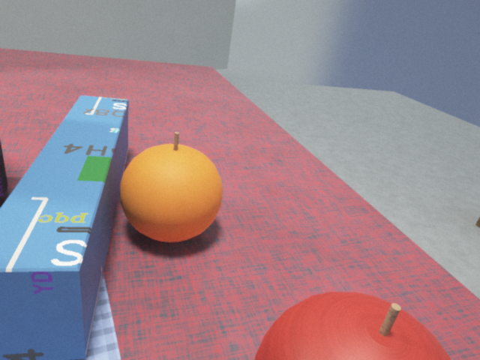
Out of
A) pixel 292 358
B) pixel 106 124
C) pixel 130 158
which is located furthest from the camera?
pixel 130 158

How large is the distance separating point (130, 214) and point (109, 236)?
2.3 centimetres

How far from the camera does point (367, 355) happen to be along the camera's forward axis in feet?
0.310

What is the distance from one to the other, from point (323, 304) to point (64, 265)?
87 mm

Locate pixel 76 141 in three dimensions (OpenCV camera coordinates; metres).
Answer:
(-0.095, -0.023, 0.210)

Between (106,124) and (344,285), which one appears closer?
(344,285)

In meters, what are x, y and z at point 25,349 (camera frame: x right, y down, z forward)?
(-0.080, 0.064, 0.135)

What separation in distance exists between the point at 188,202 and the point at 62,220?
0.063m

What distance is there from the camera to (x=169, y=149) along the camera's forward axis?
0.202 metres

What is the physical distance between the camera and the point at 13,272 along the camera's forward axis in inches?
4.62

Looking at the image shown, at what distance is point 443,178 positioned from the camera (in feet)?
8.911

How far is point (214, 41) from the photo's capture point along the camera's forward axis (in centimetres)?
485.5

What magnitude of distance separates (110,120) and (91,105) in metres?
0.034

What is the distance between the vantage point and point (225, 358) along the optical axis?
0.505 ft

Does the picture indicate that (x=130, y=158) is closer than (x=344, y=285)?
No

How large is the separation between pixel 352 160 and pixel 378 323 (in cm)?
279.2

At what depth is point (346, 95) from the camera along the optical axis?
15.879 feet

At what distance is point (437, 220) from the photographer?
2.113 metres

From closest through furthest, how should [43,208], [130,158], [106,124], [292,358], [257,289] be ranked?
[292,358] < [43,208] < [257,289] < [106,124] < [130,158]

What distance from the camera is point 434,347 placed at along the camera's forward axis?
0.103 m

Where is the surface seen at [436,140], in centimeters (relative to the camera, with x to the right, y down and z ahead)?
(194.8, -39.1, 357.6)

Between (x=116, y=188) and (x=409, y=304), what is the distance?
0.616ft

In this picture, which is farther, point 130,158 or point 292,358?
point 130,158
